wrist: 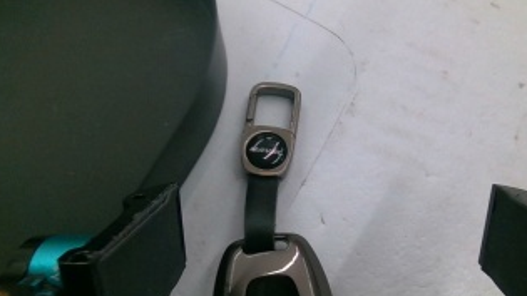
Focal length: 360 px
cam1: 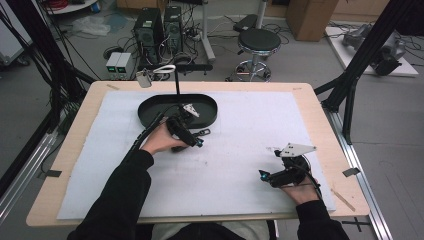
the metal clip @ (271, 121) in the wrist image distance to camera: 0.15 meters.
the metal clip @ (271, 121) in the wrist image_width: 0.02 meters.
